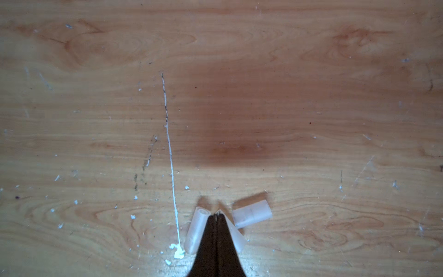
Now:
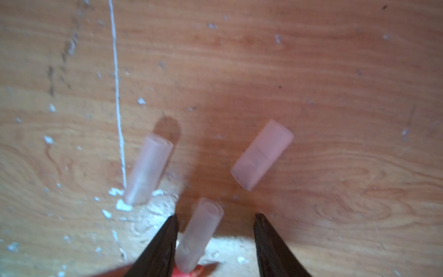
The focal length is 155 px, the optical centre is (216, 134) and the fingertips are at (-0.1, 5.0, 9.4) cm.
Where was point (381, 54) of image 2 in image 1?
[314, 146]
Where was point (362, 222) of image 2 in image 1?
[330, 248]
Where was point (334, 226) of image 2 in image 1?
[314, 253]
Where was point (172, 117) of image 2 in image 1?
[204, 194]
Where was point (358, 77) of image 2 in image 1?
[305, 159]
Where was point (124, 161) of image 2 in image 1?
[178, 224]
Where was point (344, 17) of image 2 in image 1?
[290, 130]
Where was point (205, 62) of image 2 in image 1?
[220, 161]
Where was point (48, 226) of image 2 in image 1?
[129, 276]
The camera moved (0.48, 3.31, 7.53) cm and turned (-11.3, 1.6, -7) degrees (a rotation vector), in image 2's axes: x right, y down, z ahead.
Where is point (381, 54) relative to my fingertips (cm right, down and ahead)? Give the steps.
Same point in image 1: (314, 146)
Lens distortion: small
Corrected for the turn = (314, 146) rotated by (11.3, -1.6, 7) degrees = (307, 127)
Disparity in x = 307 - 381 = -74 px
Pixels from centre = 307 - 216 = 91 px
Depth = (focal length * move right - pixels from centre * move ahead) / disparity = (155 * 0.48 - 91 * 7.53) / (-74) = (74.4 - 685.23) / (-74) = -610.83 / (-74) = 8.3 cm
Right of the camera ≈ 8.8 cm
Down from the camera ≈ -4.0 cm
From the fingertips = (right, down, depth) - fingertips = (8.8, -4.0, 8.3) - (-0.1, 5.0, 9.4) = (8.9, -9.0, -1.1) cm
Would closing now pinch that exact spot? no
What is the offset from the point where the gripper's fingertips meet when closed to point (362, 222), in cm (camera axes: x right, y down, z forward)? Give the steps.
Same point in image 1: (330, 248)
Lens distortion: small
Corrected for the turn = (330, 248) rotated by (11.3, -1.6, 7) degrees = (300, 215)
Disparity in x = 300 - 362 = -62 px
Pixels from centre = 300 - 216 = 84 px
Depth = (focal length * move right - pixels from centre * move ahead) / disparity = (155 * 0.48 - 84 * 7.53) / (-62) = (74.4 - 632.52) / (-62) = -558.12 / (-62) = 9.0 cm
Right of the camera ≈ 8.5 cm
Down from the camera ≈ 4.8 cm
From the fingertips = (right, down, depth) - fingertips = (8.5, 4.8, 9.0) - (-0.1, 5.0, 9.4) = (8.6, -0.2, -0.4) cm
Would closing now pinch that exact spot? no
